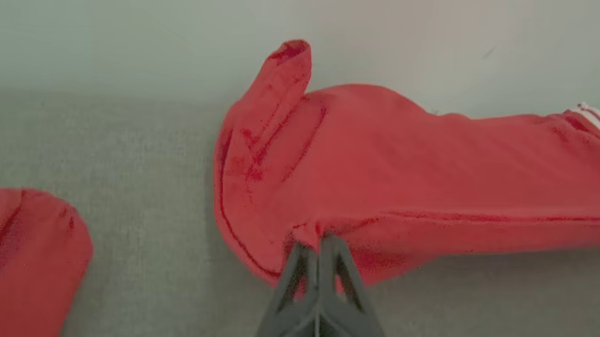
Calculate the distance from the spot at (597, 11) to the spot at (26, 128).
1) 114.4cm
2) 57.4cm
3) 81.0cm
2
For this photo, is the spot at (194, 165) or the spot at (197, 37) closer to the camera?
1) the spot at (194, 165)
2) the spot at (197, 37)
1
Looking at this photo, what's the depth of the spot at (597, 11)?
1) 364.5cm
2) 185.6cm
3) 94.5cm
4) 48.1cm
4
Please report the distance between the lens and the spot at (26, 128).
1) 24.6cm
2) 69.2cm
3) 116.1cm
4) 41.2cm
1
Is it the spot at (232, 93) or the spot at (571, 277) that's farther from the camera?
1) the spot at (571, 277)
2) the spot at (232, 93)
2
